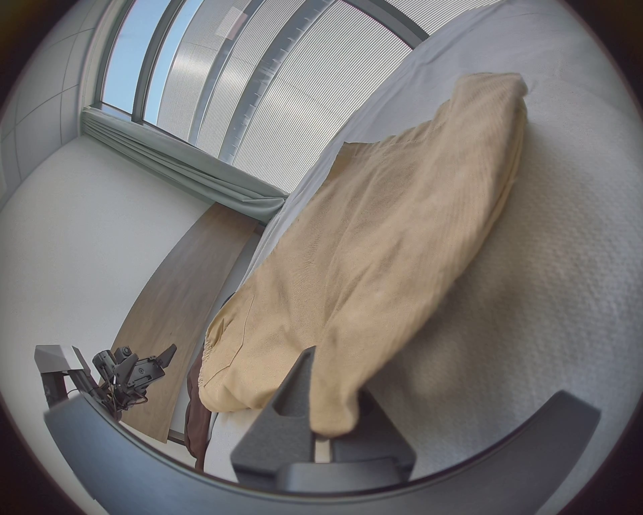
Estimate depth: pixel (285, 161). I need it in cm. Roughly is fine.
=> 106
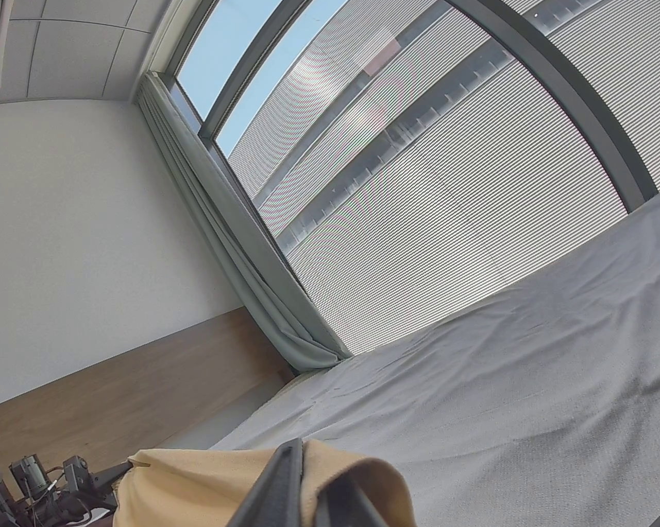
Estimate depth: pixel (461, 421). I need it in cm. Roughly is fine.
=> 30
